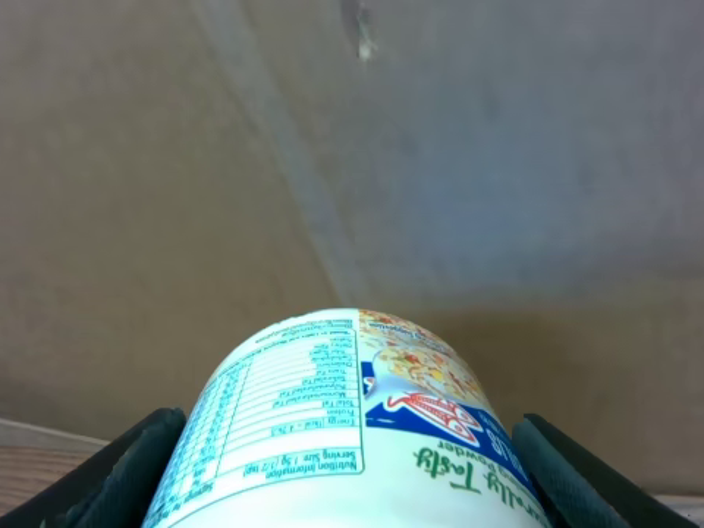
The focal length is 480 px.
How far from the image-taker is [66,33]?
0.524 ft

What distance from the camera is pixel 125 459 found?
0.234 ft

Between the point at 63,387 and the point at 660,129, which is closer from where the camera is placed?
the point at 660,129

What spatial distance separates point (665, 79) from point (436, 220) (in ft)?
0.242

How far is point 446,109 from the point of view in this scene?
0.137 metres

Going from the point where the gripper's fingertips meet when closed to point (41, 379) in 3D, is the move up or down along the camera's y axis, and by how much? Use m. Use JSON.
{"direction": "down", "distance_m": 0.045}

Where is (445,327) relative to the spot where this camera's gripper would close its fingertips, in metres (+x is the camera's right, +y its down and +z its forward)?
(0.037, -0.009, 0.095)

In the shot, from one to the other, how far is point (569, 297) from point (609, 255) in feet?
0.068

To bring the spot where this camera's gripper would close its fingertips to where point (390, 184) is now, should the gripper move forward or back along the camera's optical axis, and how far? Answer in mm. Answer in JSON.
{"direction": "forward", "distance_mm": 63}

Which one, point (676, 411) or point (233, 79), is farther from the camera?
point (676, 411)

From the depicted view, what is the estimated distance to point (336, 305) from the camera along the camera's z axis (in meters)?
0.200

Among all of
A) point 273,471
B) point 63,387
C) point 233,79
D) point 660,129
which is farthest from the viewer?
point 63,387

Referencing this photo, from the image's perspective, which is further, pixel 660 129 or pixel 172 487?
pixel 660 129

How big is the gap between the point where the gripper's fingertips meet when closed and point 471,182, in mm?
89

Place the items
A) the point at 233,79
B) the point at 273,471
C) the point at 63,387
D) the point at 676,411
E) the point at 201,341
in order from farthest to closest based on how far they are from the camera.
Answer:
1. the point at 63,387
2. the point at 201,341
3. the point at 676,411
4. the point at 233,79
5. the point at 273,471

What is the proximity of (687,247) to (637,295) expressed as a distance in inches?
0.89

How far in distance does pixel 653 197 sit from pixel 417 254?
7.5 cm

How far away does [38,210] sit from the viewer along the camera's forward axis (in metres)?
0.219

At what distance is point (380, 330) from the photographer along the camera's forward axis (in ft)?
0.301

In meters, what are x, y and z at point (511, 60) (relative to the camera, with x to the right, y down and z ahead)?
(0.042, -0.054, 0.124)

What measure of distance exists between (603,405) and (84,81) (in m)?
0.234

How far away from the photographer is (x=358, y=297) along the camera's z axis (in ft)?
0.636

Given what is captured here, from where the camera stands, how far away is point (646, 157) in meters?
0.129

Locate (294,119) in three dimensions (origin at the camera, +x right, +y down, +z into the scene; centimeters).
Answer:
(-1.9, -4.7, 15.3)

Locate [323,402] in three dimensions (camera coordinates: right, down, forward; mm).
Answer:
(-4, 21, 73)

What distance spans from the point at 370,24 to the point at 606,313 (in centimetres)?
12.3

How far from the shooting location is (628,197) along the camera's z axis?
0.137 m
